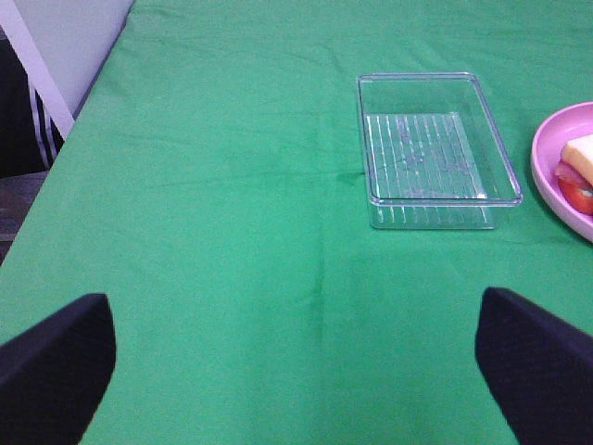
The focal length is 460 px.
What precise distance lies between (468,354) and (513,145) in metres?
0.259

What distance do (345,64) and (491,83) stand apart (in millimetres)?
188

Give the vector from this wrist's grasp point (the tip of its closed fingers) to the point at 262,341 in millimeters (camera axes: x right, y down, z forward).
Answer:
(-26, 81, 250)

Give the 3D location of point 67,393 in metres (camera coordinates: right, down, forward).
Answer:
(-0.048, 0.041, 0.098)

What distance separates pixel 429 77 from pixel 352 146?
4.69 inches

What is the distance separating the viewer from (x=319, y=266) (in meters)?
0.415

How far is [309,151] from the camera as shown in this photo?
20.16 inches

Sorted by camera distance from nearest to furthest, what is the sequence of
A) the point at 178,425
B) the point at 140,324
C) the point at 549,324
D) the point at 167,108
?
the point at 549,324
the point at 178,425
the point at 140,324
the point at 167,108

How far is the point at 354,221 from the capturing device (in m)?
0.448

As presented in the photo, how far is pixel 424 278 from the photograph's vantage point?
0.406m

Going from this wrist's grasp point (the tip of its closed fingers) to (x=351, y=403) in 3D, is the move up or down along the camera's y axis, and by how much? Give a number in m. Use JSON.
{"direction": "down", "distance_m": 0.117}

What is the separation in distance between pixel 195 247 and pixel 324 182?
0.149m

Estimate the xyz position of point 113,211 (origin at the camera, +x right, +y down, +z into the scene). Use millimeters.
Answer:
(-181, 10, 460)

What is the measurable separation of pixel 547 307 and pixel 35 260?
1.482ft

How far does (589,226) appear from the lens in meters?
0.401

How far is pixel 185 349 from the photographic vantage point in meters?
0.369

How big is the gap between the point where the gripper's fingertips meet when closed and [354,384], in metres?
0.256

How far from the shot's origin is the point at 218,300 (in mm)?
395

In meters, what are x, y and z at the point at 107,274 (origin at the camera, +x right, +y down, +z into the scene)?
(-0.168, 0.065, 0.413)

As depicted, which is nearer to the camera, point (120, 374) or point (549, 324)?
point (549, 324)

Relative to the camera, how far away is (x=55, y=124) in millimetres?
607

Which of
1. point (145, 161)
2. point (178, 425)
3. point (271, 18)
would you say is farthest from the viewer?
point (271, 18)

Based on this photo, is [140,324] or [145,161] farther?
[145,161]

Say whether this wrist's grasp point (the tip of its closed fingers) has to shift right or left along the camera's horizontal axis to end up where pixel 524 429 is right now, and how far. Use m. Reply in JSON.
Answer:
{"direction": "right", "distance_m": 0.051}

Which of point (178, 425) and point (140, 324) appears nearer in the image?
point (178, 425)

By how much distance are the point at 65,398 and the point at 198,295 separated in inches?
12.04

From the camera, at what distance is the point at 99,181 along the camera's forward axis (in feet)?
1.597
